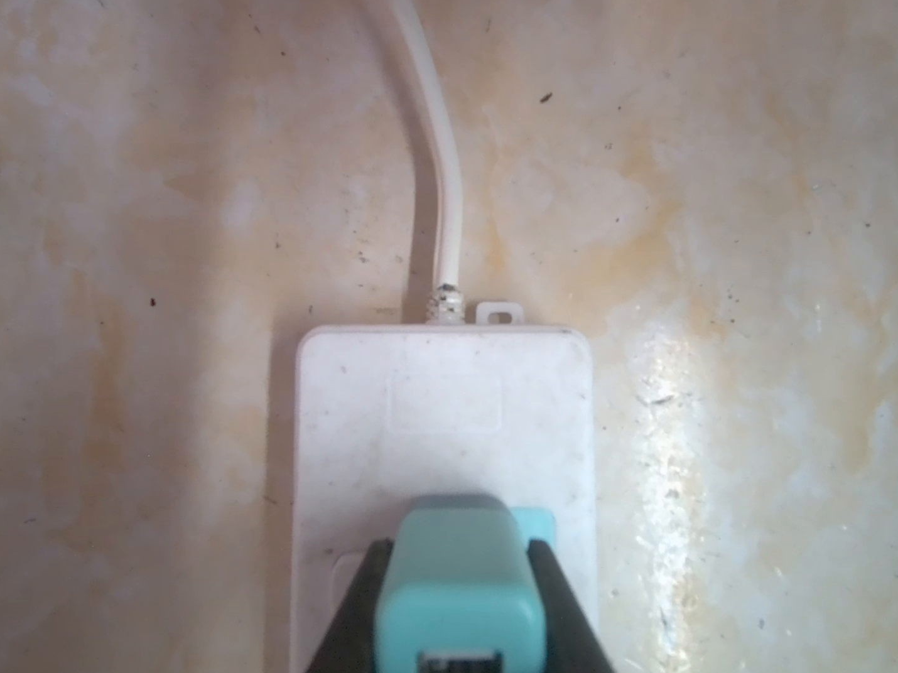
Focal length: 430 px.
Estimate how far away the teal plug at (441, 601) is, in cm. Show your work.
Actual size ~ 2.4 cm
Opposite edges: (379, 598), (543, 608)
Size in pixels = sqrt((543 - 379)**2 + (608 - 598)**2) = 164 px
Depth = focal length * actual size / size in pixels = 430 * 2.4 / 164 = 6.3 cm
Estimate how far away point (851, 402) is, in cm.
14.2
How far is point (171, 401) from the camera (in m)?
0.136
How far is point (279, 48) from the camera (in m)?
0.145
